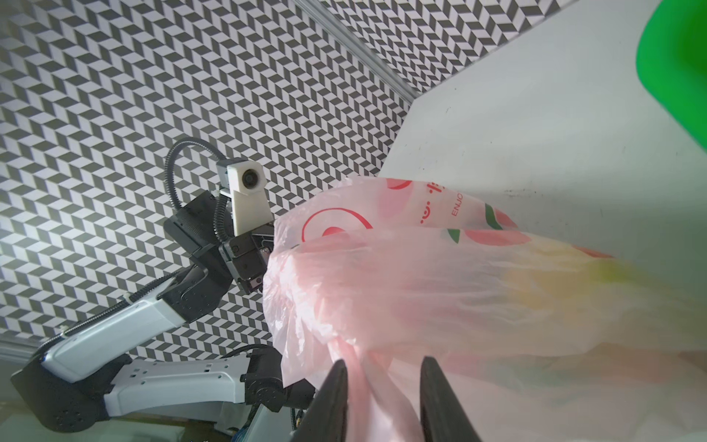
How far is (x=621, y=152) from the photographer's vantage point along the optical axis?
0.222 meters

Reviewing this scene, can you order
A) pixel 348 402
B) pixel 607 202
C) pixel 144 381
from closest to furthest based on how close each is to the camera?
pixel 348 402
pixel 607 202
pixel 144 381

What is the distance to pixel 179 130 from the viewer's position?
0.614m

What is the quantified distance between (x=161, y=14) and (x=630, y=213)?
90.4 cm

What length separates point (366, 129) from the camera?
2.617 ft

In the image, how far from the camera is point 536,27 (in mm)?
403

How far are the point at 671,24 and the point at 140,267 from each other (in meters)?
0.932

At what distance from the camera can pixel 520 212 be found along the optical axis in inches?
11.36

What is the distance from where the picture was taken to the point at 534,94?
0.346 meters

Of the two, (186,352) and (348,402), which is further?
(186,352)

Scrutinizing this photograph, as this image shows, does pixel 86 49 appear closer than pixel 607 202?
No

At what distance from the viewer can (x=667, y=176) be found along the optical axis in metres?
0.188

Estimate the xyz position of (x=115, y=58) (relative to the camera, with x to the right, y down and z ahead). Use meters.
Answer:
(-0.578, -0.357, 0.547)

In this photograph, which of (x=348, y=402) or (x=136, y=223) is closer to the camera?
(x=348, y=402)

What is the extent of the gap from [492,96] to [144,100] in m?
0.764

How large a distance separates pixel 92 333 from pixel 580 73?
2.268 ft

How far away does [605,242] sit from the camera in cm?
20.6

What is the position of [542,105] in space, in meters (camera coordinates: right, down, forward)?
(0.217, -0.156, 0.326)

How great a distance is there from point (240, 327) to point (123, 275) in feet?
1.004

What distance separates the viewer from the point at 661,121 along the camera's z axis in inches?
8.09

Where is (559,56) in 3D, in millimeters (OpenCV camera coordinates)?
(247, -223, 336)

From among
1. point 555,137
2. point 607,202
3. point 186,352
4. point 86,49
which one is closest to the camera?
point 607,202

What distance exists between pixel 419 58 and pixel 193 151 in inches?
24.68
